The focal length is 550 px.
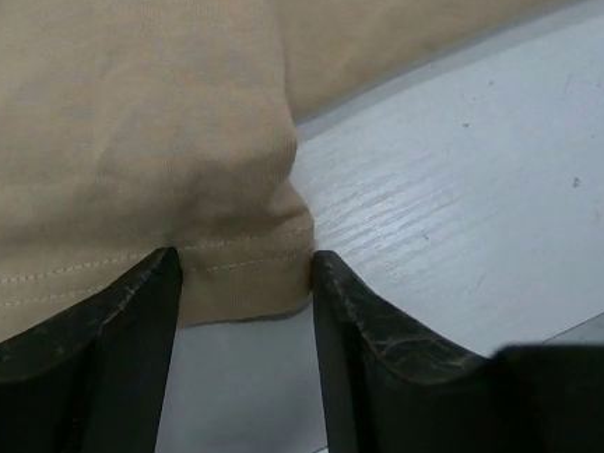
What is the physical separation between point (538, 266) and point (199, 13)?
0.396ft

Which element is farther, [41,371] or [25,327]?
[25,327]

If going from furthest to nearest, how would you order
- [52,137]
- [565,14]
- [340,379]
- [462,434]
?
[565,14] → [52,137] → [340,379] → [462,434]

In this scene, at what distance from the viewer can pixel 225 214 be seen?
0.449 ft

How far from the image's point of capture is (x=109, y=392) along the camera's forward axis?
0.088 m

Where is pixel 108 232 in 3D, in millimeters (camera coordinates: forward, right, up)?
(134, -48, -2)

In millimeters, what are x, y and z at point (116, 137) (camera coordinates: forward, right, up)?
(126, -44, 21)

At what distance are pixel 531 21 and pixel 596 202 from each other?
57mm

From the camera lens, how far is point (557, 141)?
16.4 centimetres

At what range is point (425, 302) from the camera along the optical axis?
0.165m

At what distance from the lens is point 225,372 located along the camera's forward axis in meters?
0.159

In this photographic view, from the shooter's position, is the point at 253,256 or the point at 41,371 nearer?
the point at 41,371

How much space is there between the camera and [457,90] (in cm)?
15.8

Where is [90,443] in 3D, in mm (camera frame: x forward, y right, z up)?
(79, -31, -32)

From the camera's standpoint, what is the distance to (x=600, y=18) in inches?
6.38

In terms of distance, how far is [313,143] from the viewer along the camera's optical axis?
15.4cm

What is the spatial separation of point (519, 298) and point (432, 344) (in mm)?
95

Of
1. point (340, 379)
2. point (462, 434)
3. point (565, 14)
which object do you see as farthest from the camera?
point (565, 14)

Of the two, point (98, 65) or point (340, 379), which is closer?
point (340, 379)

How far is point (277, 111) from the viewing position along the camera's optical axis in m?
0.129

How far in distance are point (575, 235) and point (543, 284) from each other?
0.017m

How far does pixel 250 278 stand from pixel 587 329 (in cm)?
10.6

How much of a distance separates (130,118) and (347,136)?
61 millimetres
